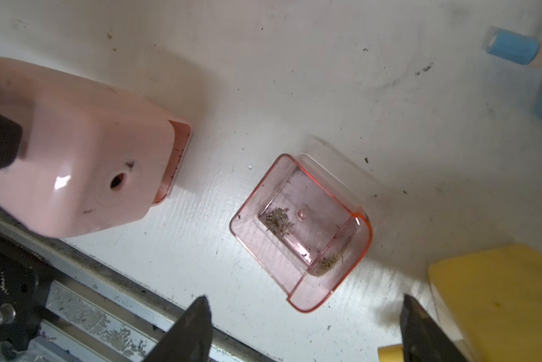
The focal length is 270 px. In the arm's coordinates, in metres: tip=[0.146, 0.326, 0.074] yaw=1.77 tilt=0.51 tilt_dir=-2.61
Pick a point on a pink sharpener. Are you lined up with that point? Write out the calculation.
Pink sharpener: at (306, 233)
Going straight down, the gripper lands at: (324, 258)
Offset right in the image ~ -0.011 m
Offset up in the image ~ 0.012 m
Image right, in the arm's axes = (cos(yaw), sin(yaw)) = (cos(1.77), sin(1.77)) = (-0.198, 0.980)
Image up, in the arm's axes = (-sin(yaw), cos(yaw)) = (-0.980, -0.198)
Move = offset right * image right + offset up * image up = -0.011 * (-0.198, 0.980) + 0.012 * (-0.980, -0.198) = (-0.010, -0.013) m
Target = tip + move = (0.146, 0.326) + (-0.010, -0.013) = (0.136, 0.313) m
Length of the move = sqrt((-0.010)**2 + (-0.013)**2) = 0.016 m
Lined up (within 0.02 m)? 0.016 < 0.02, so yes
